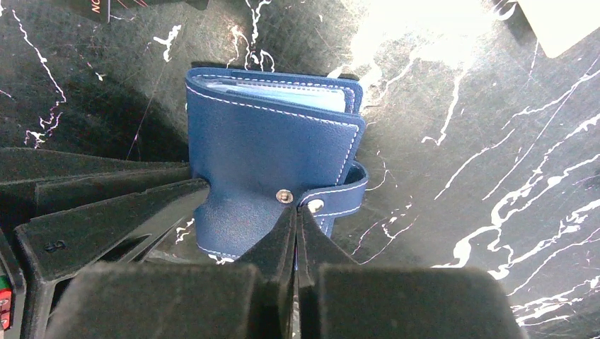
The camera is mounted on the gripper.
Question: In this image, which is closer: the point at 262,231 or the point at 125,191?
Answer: the point at 125,191

